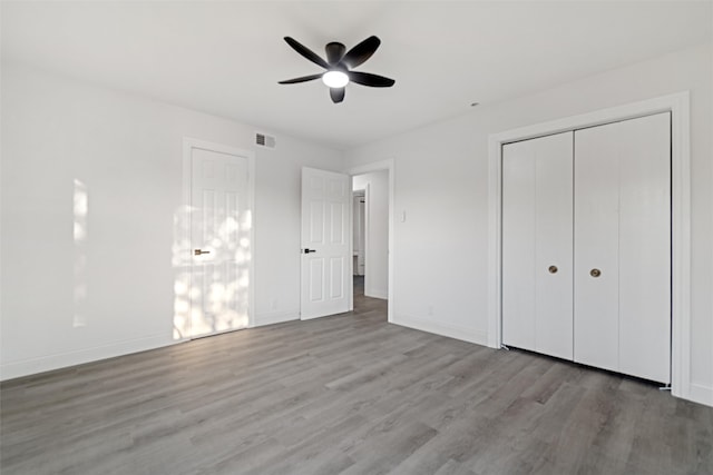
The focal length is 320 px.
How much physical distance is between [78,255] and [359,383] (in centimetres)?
284

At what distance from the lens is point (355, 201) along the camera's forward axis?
9.40 meters

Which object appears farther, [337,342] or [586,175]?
[337,342]

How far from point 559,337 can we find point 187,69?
168 inches

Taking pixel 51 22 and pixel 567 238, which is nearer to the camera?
pixel 51 22

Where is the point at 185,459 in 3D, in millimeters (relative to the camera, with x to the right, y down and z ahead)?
(-920, 1199, 1737)

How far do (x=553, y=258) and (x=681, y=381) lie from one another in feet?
4.18

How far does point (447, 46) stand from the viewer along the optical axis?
2473mm

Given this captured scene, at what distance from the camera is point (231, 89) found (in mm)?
3209

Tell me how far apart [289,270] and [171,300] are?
61.0 inches

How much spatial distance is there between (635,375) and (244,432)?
10.3ft

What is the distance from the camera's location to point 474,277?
147 inches

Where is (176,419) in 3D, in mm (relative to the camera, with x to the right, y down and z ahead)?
(-1182, 1200, 2121)

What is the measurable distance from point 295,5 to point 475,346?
139 inches

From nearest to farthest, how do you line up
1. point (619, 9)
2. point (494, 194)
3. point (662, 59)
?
point (619, 9)
point (662, 59)
point (494, 194)

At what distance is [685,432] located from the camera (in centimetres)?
202

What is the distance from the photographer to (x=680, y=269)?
2.50 metres

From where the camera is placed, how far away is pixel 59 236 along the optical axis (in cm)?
293

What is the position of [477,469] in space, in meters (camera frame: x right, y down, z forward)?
(0.63, 1.22, 1.69)

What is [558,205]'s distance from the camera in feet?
10.4

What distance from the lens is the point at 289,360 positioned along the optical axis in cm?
313

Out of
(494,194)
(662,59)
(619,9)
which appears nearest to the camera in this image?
(619,9)

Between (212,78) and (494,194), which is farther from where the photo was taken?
(494,194)
